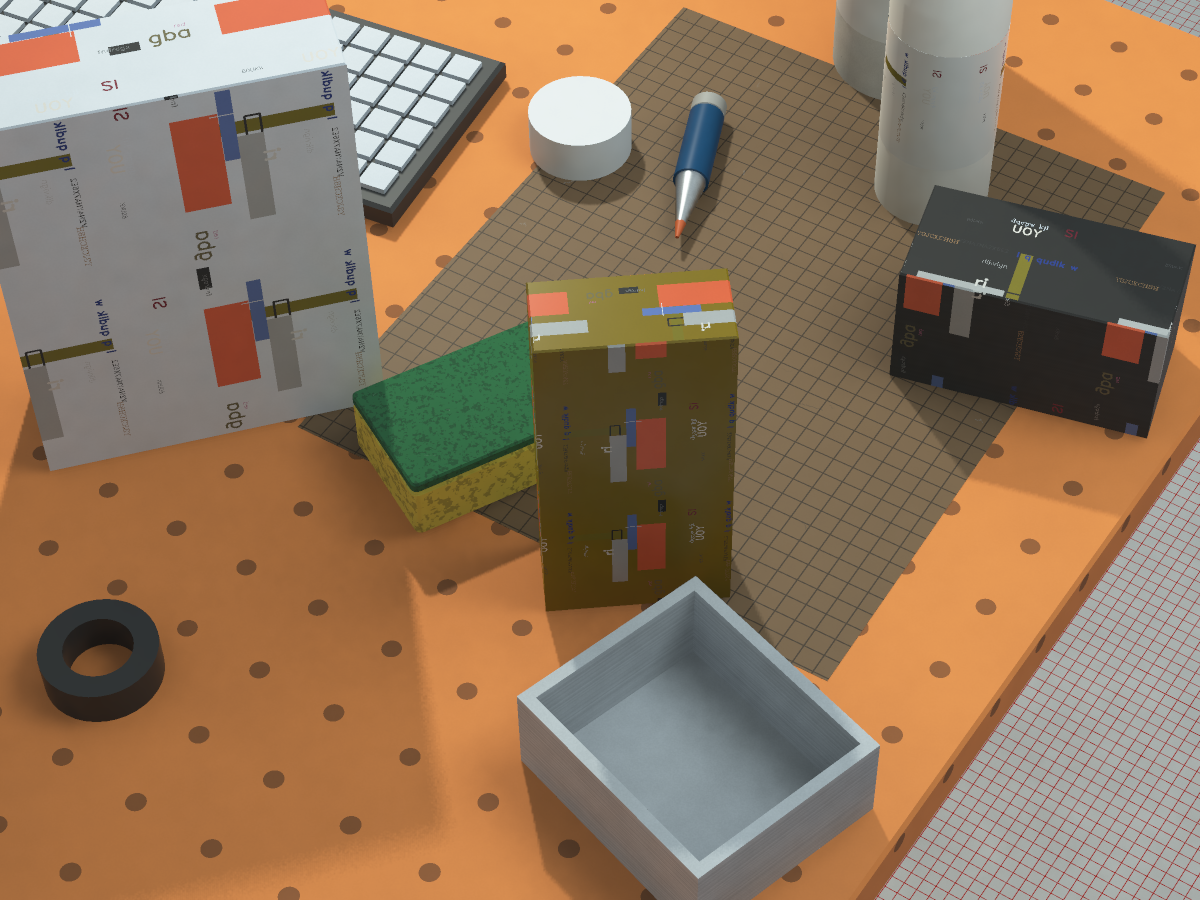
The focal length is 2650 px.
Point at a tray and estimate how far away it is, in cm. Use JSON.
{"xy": [697, 751], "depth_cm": 116.4}
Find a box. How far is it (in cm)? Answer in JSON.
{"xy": [1039, 310], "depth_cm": 124.3}
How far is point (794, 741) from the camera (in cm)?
116.2
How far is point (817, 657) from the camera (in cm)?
120.0
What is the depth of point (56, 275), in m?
1.19
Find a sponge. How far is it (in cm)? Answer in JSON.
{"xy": [453, 429], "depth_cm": 124.5}
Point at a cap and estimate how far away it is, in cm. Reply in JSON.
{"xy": [580, 128], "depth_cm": 139.6}
